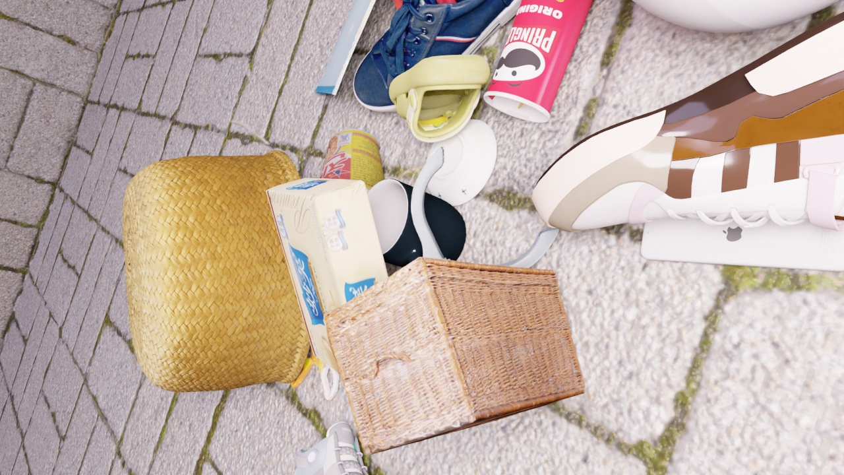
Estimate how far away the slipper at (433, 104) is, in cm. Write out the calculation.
Opposite edges: (391, 82), (487, 82)
Physical size parallel to the image plane ~ 10.4 cm
Apparent size = 487 - 391 = 96 px
Focal length ~ 610 px
Distance from the camera = focal length * physical size / apparent size = 610 * 10.4 / 96 = 66.1 cm
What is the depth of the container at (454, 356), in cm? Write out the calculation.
Opposite edges: (341, 371), (564, 309)
Physical size parallel to the image plane ~ 18.8 cm
Apparent size = sqrt((564 - 341)**2 + (371 - 309)**2) = 231 px
Distance from the camera = focal length * physical size / apparent size = 610 * 18.8 / 231 = 49.6 cm
